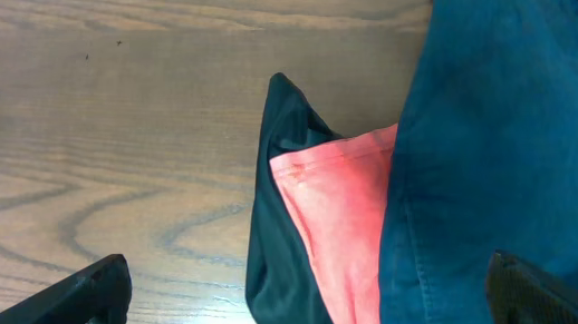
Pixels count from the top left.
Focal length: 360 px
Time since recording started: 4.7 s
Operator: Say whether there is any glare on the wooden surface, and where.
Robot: Yes, near the bottom edge.
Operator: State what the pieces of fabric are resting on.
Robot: The pieces of fabric are resting on a brown wood-grain surface.
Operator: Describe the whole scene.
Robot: Several pieces of fabric lie on a brown wood-grain surface, seen from above. A pinkish-red piece sits between dark teal or navy pieces, toward the right side of the view. Dark gripper tips are visible at the lower left and lower right corners.
Operator: Depth reading at the spot at column 28, row 158? Reply in plain English.
Robot: Around 0.372 m.
Operator: Give an estimate of the distance between the spot at column 570, row 295 and the red cloth at column 330, row 213. Reply in plain English.
Robot: Somewhere around 0.236 m.
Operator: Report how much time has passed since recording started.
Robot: 4.7 s have passed since recording started.
Operator: Find the distance between the spot at column 530, row 302 and the navy garment at column 509, row 128. Reply in plain English.
Robot: About 0.233 m.
